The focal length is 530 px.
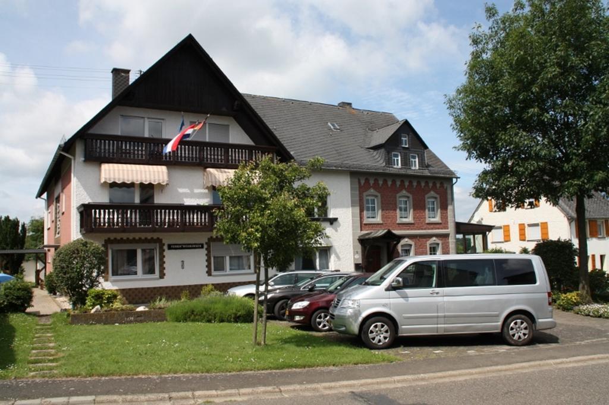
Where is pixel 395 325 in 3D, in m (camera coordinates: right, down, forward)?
(1.94, 2.64, 11.33)

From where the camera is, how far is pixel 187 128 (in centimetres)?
2198

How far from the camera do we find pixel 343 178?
91.0ft

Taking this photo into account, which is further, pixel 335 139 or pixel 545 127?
pixel 335 139

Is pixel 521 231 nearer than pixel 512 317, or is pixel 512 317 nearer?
pixel 512 317

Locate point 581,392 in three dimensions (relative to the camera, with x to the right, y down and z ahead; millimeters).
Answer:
(4076, 2801, 7777)

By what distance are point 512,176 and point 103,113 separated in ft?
51.9

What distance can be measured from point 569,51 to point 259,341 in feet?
46.5

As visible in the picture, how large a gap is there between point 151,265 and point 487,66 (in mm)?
15299

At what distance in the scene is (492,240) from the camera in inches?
1882

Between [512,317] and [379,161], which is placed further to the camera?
[379,161]

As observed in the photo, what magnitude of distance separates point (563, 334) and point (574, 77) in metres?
8.68

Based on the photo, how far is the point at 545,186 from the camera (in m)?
18.8

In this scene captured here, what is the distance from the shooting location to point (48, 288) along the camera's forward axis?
2377 centimetres

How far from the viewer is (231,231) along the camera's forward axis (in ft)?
35.7

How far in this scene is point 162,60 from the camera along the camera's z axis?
22.2 m

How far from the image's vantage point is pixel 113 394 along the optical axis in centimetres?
771

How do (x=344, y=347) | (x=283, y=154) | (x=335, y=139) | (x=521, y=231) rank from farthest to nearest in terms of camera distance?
(x=521, y=231) → (x=335, y=139) → (x=283, y=154) → (x=344, y=347)

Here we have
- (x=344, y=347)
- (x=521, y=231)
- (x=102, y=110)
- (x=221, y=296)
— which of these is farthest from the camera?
(x=521, y=231)

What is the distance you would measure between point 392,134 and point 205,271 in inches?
526

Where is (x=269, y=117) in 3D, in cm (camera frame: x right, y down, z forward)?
(-196, -477, 2977)

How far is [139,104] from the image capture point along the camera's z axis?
867 inches

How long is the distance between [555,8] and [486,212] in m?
33.3
